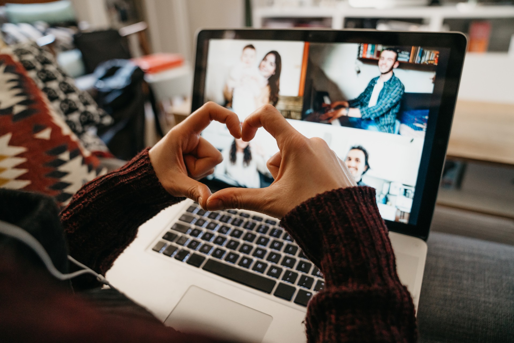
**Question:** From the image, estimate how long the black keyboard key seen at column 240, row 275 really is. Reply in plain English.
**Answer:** The overall length of the black keyboard key seen at column 240, row 275 works out to 83 mm.

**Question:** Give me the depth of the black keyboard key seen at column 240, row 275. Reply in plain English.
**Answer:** The black keyboard key seen at column 240, row 275 lies at roughly 406 mm from the camera.

